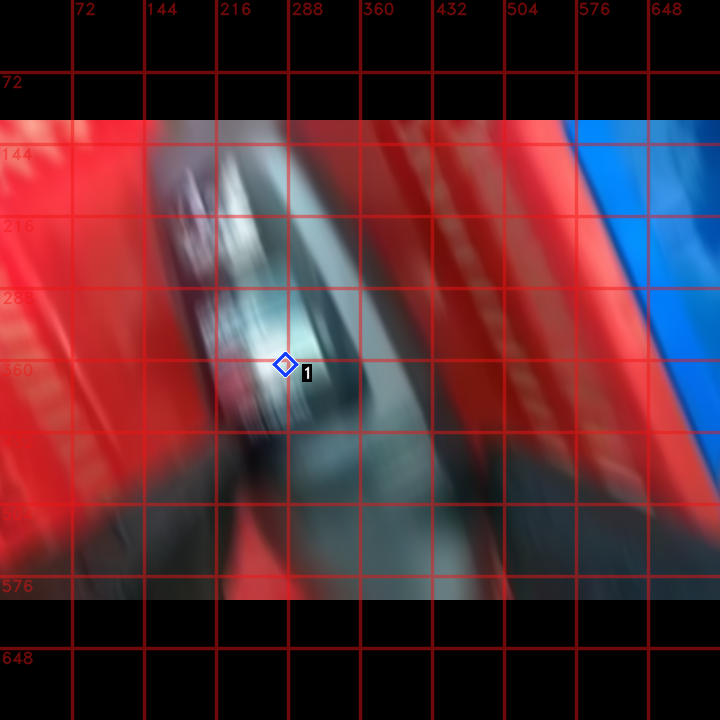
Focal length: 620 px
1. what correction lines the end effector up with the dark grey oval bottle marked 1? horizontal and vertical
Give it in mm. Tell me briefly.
14 millimeters left and 18 millimeters up, roughly.
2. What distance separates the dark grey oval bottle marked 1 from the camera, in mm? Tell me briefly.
102 millimeters, roughly.
